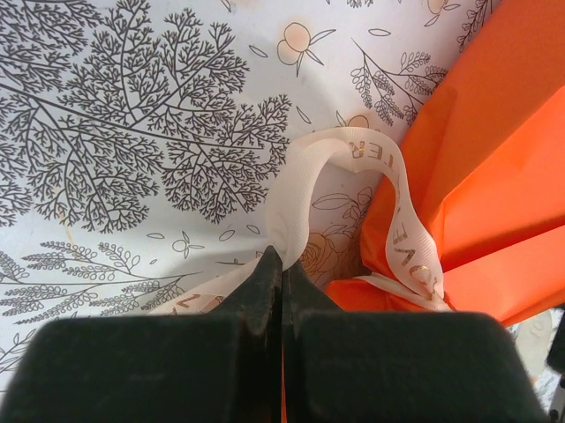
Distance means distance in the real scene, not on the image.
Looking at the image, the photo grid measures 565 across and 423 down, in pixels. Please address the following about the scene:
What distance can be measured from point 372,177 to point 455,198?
44 mm

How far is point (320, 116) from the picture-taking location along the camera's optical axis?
0.476 ft

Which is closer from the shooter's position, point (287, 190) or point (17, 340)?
point (17, 340)

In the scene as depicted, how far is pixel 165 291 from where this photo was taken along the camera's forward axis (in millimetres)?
151

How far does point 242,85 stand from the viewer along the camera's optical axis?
0.416 ft

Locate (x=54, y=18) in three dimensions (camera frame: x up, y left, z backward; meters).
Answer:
(0.055, 0.064, -0.098)

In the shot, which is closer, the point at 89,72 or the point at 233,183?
the point at 89,72

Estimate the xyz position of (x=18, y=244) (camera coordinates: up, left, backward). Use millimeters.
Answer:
(-11, 91, -119)

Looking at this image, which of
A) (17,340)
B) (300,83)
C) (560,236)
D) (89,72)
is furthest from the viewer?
(560,236)

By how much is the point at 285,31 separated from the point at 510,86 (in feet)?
0.27

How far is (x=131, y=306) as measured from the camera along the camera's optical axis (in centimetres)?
14.7

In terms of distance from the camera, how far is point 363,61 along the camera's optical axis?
0.467ft

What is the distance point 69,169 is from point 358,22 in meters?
0.12

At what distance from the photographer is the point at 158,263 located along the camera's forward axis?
5.66 inches

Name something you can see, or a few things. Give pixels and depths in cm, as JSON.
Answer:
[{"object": "ribbon", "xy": [296, 189], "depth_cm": 13.9}, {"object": "paper", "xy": [494, 167], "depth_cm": 13.5}]

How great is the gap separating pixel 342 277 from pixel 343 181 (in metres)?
0.07

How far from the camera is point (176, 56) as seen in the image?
11.4 centimetres

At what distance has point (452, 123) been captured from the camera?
0.446 ft
